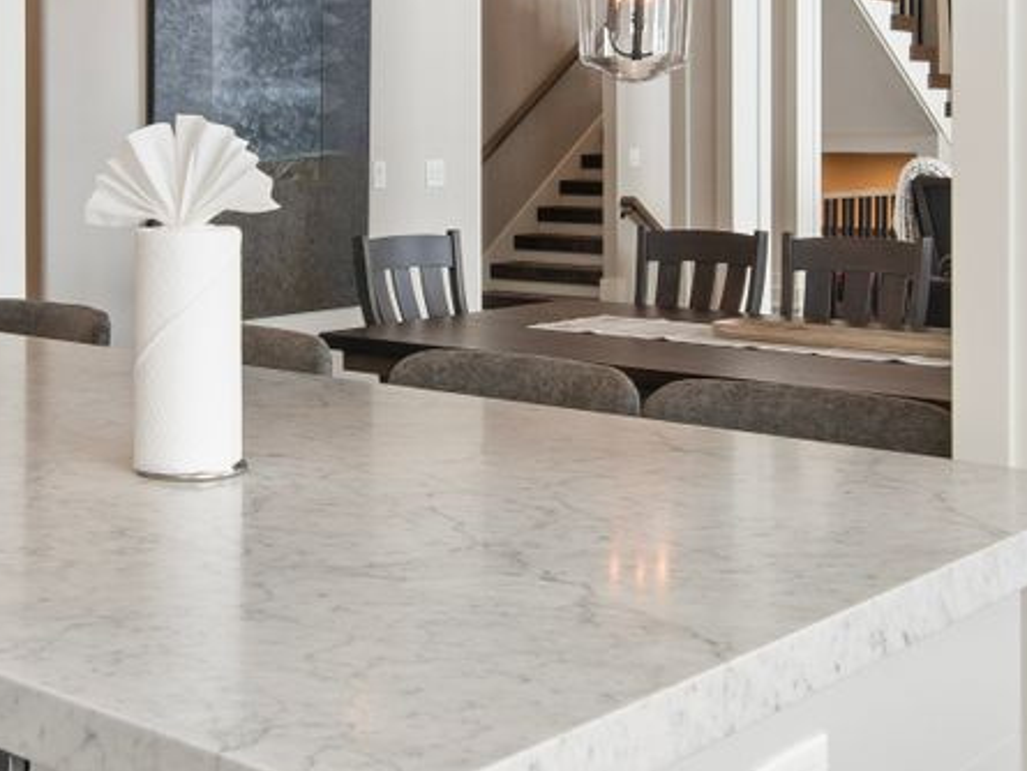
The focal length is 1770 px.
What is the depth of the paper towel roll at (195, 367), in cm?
194.5
